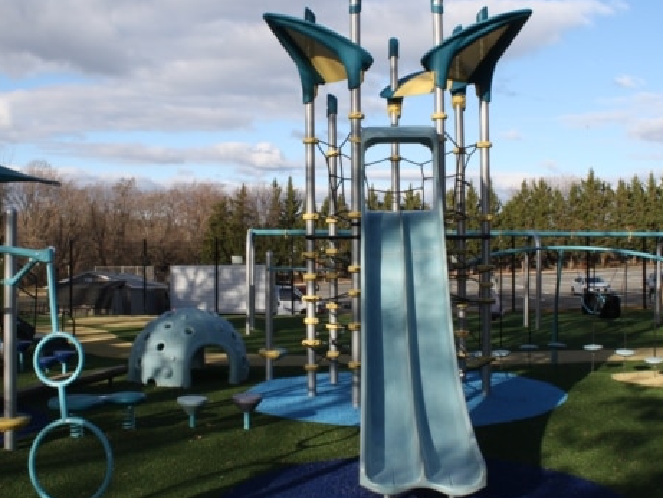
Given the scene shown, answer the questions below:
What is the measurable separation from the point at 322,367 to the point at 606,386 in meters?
5.57

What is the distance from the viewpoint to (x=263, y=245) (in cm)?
4845

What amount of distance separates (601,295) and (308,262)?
11.6m

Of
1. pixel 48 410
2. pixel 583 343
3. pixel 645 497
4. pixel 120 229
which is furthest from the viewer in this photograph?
pixel 120 229

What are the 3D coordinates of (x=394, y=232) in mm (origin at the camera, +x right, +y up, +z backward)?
(840, 223, -9725)

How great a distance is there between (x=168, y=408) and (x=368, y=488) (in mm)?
5338

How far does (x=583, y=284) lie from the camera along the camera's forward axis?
137ft

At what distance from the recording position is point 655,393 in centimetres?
1196

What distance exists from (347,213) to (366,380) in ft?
12.8

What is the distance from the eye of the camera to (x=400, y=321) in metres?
8.70

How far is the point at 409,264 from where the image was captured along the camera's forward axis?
9312mm

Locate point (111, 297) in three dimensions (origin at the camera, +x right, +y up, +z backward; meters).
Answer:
(-10.44, -2.28, -34.05)

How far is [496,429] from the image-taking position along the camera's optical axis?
31.5 ft

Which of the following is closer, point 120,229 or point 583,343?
point 583,343

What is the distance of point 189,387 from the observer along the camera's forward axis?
41.6 feet

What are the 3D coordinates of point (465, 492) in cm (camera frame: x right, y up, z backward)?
(117, -214, -651)

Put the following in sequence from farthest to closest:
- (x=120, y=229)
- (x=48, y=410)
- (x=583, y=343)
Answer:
(x=120, y=229)
(x=583, y=343)
(x=48, y=410)

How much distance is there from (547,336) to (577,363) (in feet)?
18.0

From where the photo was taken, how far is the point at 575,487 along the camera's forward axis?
284 inches

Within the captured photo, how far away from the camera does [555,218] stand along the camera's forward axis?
68.3 m

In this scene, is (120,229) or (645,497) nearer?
(645,497)

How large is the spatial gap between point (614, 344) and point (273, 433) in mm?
12291

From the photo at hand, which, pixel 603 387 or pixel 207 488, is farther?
pixel 603 387
